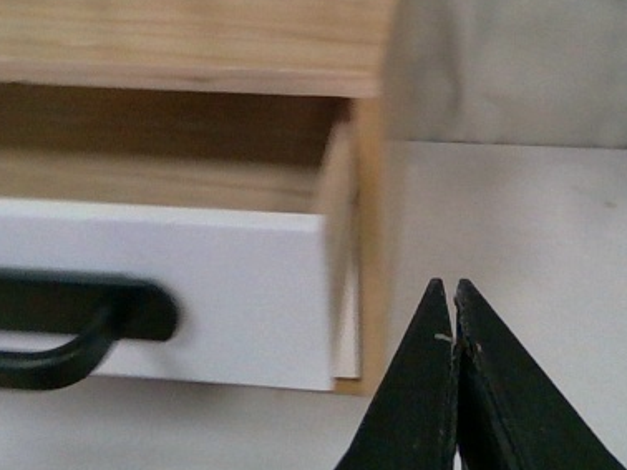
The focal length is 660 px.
If the jaws kept going straight ahead, would they pass within 0.04m of the drawer at (x=229, y=279)? Answer yes or no. Answer: no
The drawer at (x=229, y=279): how far in front of the fingers, along the direction the hand points (m)? Answer: 0.094m
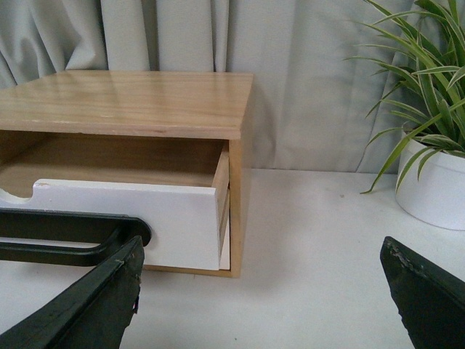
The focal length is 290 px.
If the jaws kept going straight ahead, would they pass within 0.043m of the drawer at (x=145, y=211)? Answer yes or no. Answer: no
The handle at (x=65, y=237): how far in front of the fingers, along the direction the hand points (m)? Answer: 0.099m
